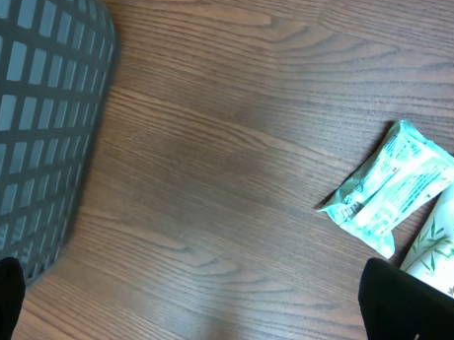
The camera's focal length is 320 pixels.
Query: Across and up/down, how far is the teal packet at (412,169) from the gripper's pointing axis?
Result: Shift 21.7 cm right and 6.6 cm down.
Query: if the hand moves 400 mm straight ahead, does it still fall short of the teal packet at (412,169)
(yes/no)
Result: no
